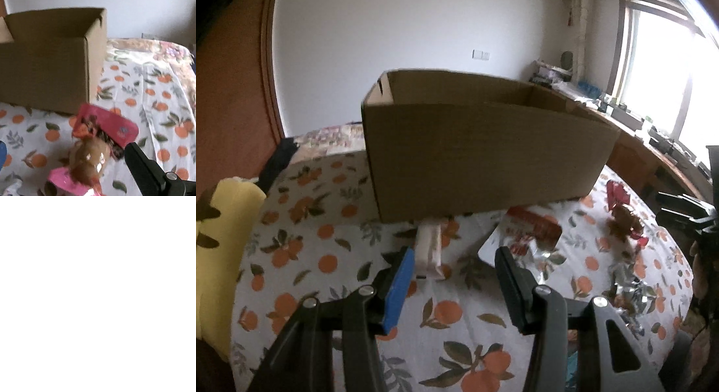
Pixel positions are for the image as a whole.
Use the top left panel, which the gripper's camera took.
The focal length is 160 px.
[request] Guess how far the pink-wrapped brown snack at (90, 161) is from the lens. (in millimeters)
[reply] 148
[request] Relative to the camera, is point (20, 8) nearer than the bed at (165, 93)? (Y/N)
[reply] N.
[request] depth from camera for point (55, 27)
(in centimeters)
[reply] 36.7
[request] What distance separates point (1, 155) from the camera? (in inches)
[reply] 3.4
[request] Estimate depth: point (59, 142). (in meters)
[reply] 0.199
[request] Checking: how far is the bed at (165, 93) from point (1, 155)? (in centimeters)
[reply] 28.7
